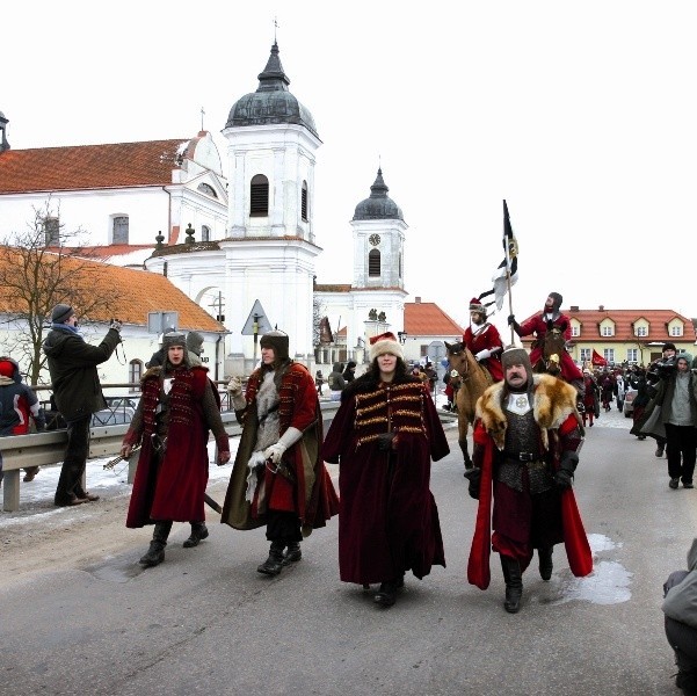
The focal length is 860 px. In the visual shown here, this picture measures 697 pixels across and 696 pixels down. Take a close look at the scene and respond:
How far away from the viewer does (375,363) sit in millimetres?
6180

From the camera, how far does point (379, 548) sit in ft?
19.0

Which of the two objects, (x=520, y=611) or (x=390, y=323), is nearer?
(x=520, y=611)

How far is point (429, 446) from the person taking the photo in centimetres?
612

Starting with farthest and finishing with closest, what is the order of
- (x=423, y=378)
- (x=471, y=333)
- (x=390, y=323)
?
1. (x=390, y=323)
2. (x=471, y=333)
3. (x=423, y=378)

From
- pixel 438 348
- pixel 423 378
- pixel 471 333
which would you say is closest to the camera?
pixel 423 378

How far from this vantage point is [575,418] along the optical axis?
19.1ft

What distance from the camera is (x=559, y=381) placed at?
5.90 meters

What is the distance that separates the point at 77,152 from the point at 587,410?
44.9 metres

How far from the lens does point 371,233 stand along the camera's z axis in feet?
254

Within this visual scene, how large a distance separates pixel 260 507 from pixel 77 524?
2.96 metres

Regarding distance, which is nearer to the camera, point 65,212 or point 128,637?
point 128,637

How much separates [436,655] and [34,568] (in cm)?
368

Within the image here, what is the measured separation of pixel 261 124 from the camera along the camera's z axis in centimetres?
4591

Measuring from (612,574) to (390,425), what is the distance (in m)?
2.19

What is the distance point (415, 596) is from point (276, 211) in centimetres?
4087

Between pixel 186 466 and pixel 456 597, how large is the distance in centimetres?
247

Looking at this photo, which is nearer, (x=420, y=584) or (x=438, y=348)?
(x=420, y=584)

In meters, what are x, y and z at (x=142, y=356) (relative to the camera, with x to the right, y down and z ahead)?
(-8.09, 0.34, 33.84)

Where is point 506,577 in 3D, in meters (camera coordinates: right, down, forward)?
(1.06, 1.53, 5.78)

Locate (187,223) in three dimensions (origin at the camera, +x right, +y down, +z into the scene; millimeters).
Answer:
(-9999, -7733, 53562)

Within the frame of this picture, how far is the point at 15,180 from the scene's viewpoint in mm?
55812

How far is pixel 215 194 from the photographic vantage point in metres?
57.5
